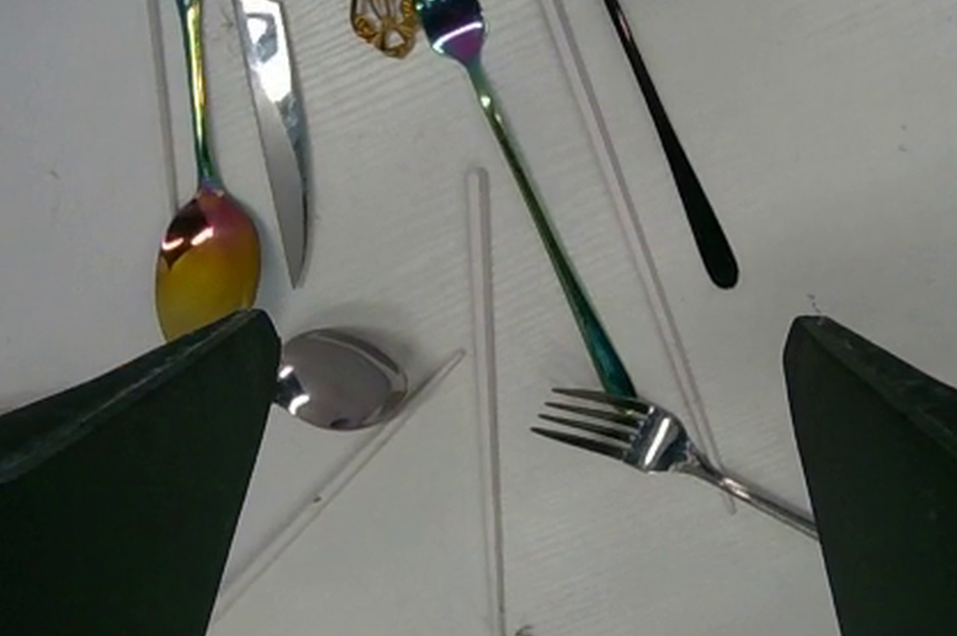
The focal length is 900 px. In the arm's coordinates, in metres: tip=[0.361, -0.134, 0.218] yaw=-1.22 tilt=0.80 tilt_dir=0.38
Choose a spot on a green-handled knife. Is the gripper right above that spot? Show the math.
Green-handled knife: pixel (250, 14)
Going straight down, the gripper lands at: (563, 233)
Error right in the picture ≈ -0.120 m
Error up in the picture ≈ 0.084 m
Picture right, in the arm's axes = (cos(yaw), sin(yaw)) = (cos(-1.22), sin(-1.22)) = (0.344, -0.939)
Picture up, in the arm's axes = (-sin(yaw), cos(yaw)) = (0.939, 0.344)
Move = error right × picture right + error up × picture up = -0.120 × (0.344, -0.939) + 0.084 × (0.939, 0.344) = (0.038, 0.142) m
Target = tip + move = (0.361, -0.134) + (0.038, 0.142) = (0.399, 0.008) m
Length of the move = √(0.038² + 0.142²) = 0.147 m
Lined up (within 0.02 m)? 0.147 ≥ 0.02, so no
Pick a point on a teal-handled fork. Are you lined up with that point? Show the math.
Teal-handled fork: pixel (500, 126)
Going straight down, the gripper lands at: (563, 233)
Error right in the picture ≈ -0.024 m
Error up in the picture ≈ 0.041 m
Picture right, in the arm's axes = (cos(yaw), sin(yaw)) = (cos(-1.22), sin(-1.22)) = (0.344, -0.939)
Picture up, in the arm's axes = (-sin(yaw), cos(yaw)) = (0.939, 0.344)
Move = error right × picture right + error up × picture up = -0.024 × (0.344, -0.939) + 0.041 × (0.939, 0.344) = (0.030, 0.037) m
Target = tip + move = (0.361, -0.134) + (0.030, 0.037) = (0.391, -0.097) m
Length of the move = √(0.030² + 0.037²) = 0.048 m
Lined up (within 0.02 m)? 0.048 ≥ 0.02, so no
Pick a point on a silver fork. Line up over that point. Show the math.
Silver fork: pixel (637, 435)
Going straight down, the gripper lands at: (563, 233)
Error right in the picture ≈ 0.029 m
Error up in the picture ≈ -0.081 m
Picture right, in the arm's axes = (cos(yaw), sin(yaw)) = (cos(-1.22), sin(-1.22)) = (0.344, -0.939)
Picture up, in the arm's axes = (-sin(yaw), cos(yaw)) = (0.939, 0.344)
Move = error right × picture right + error up × picture up = 0.029 × (0.344, -0.939) + (-0.081) × (0.939, 0.344) = (-0.066, -0.055) m
Target = tip + move = (0.361, -0.134) + (-0.066, -0.055) = (0.295, -0.189) m
Length of the move = √((-0.066)² + (-0.055)²) = 0.086 m
Already lined up (within 0.02 m)? 0.086 ≥ 0.02, so no
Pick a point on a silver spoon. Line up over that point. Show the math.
Silver spoon: pixel (344, 378)
Going straight down, the gripper lands at: (563, 233)
Error right in the picture ≈ -0.085 m
Error up in the picture ≈ -0.056 m
Picture right, in the arm's axes = (cos(yaw), sin(yaw)) = (cos(-1.22), sin(-1.22)) = (0.344, -0.939)
Picture up, in the arm's axes = (-sin(yaw), cos(yaw)) = (0.939, 0.344)
Move = error right × picture right + error up × picture up = -0.085 × (0.344, -0.939) + (-0.056) × (0.939, 0.344) = (-0.082, 0.061) m
Target = tip + move = (0.361, -0.134) + (-0.082, 0.061) = (0.279, -0.073) m
Length of the move = √((-0.082)² + 0.061²) = 0.102 m
Already lined up (within 0.02 m)? 0.102 ≥ 0.02, so no
